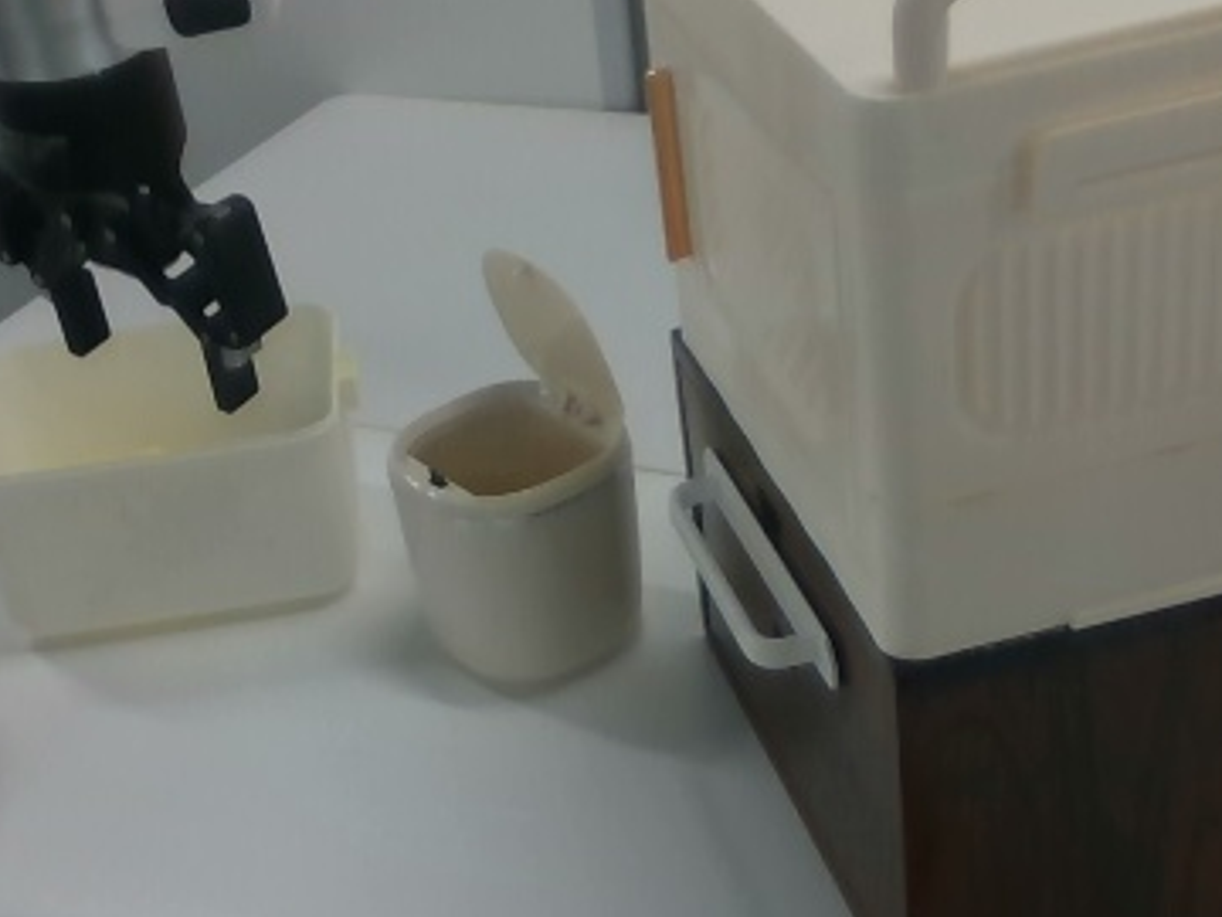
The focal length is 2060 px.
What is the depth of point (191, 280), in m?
0.870
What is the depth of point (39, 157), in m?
0.821
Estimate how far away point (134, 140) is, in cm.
82.2
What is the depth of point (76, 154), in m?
0.816
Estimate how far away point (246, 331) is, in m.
0.857
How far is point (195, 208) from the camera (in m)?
0.844
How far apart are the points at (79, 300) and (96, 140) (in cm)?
13.6
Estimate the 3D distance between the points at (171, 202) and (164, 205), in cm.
0.5
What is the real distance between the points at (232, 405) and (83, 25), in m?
0.187
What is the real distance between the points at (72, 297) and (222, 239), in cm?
12.9
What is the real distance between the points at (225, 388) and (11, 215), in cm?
12.4
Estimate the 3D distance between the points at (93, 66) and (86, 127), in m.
0.029
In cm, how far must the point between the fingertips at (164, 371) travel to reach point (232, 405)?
5.0
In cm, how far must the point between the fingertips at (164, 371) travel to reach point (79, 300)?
5.1
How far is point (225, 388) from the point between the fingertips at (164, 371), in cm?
5.2
